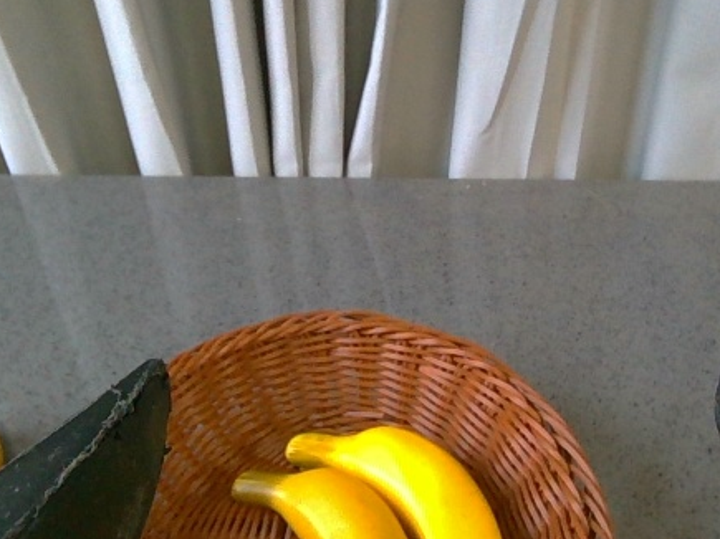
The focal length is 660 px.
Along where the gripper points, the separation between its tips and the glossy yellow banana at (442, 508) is 11 centimeters.
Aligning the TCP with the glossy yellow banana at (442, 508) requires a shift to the right.
